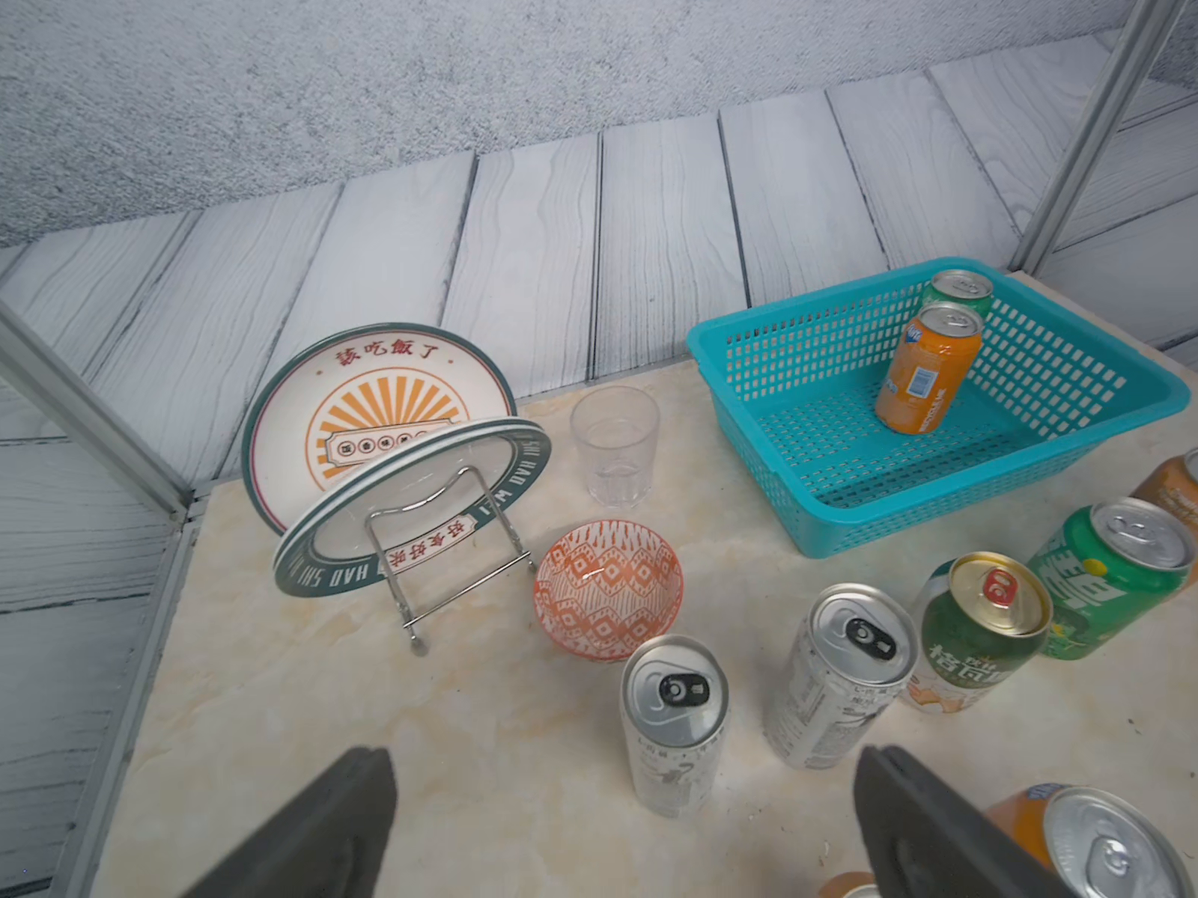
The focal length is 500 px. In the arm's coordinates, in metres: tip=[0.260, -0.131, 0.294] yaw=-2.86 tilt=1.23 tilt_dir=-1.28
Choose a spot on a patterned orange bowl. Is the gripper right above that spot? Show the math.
Patterned orange bowl: pixel (609, 575)
Going straight down, the gripper lands: below the image
Error right in the image: about -0.012 m
Error up in the image: about 0.210 m
Image right, in the arm's axes = (cos(yaw), sin(yaw)) = (cos(-2.86), sin(-2.86)) = (-0.961, -0.278)
Image up, in the arm's axes = (-sin(yaw), cos(yaw)) = (0.278, -0.961)
Move = error right * image right + error up * image up = -0.012 * (-0.961, -0.278) + 0.210 * (0.278, -0.961) = (0.070, -0.198) m
New position = tip + move = (0.260, -0.131) + (0.070, -0.198) = (0.330, -0.329) m
Distance to move = sqrt(0.070^2 + (-0.198)^2) = 0.210 m
Lined up (within 0.02 m)? 0.210 >= 0.02, so no
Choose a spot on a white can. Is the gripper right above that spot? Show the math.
White can: pixel (858, 646)
Going straight down, the gripper lands: below the image
Error right in the image: about 0.118 m
Error up in the image: about 0.085 m
Image right, in the arm's axes = (cos(yaw), sin(yaw)) = (cos(-2.86), sin(-2.86)) = (-0.961, -0.278)
Image up, in the arm's axes = (-sin(yaw), cos(yaw)) = (0.278, -0.961)
Move = error right * image right + error up * image up = 0.118 * (-0.961, -0.278) + 0.085 * (0.278, -0.961) = (-0.090, -0.114) m
New position = tip + move = (0.260, -0.131) + (-0.090, -0.114) = (0.170, -0.245) m
Distance to move = sqrt((-0.090)^2 + (-0.114)^2) = 0.145 m
Lined up (within 0.02 m)? 0.145 >= 0.02, so no
